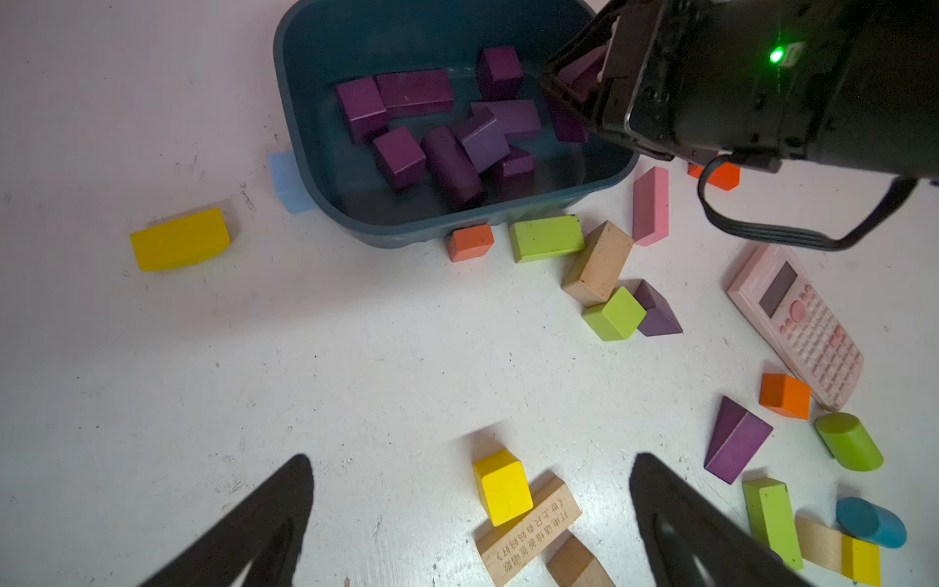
Say which of the purple brick at (360, 99) and the pink calculator at (774, 294) is closer to the gripper's fingertips. The purple brick is nearest.
What's the horizontal offset of the yellow cube at (500, 480) from the tool tip in this view? Report lengths in inches. Roughly 0.8 inches right.
How far away along the pointing direction is the yellow cube at (500, 480) from the gripper fingertips? Report lengths in inches. It's 3.0 inches.
Per the end effector's camera, does it need to go up or down to point at the yellow cube at (500, 480)? Down in the wrist-cam view.
